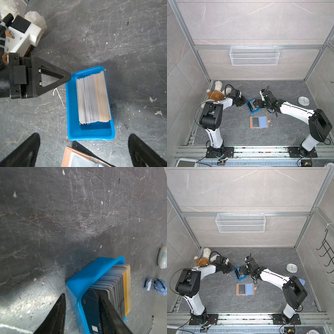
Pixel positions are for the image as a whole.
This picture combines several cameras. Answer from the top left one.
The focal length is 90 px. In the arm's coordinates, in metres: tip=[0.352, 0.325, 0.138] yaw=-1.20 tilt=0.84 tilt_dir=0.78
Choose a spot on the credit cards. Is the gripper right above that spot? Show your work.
Credit cards: at (92, 98)
Going straight down, the gripper lands at: (107, 124)
Error right in the picture ≈ -0.015 m
Error up in the picture ≈ 0.047 m
Picture right, in the arm's axes = (cos(yaw), sin(yaw)) = (cos(-1.20), sin(-1.20)) = (0.362, -0.932)
Picture up, in the arm's axes = (-sin(yaw), cos(yaw)) = (0.932, 0.362)
Move = error right × picture right + error up × picture up = -0.015 × (0.362, -0.932) + 0.047 × (0.932, 0.362) = (0.038, 0.031) m
Target = tip + move = (0.352, 0.325) + (0.038, 0.031) = (0.390, 0.356) m
Length of the move = √(0.038² + 0.031²) = 0.049 m
Lined up (within 0.02 m)? 0.049 ≥ 0.02, so no
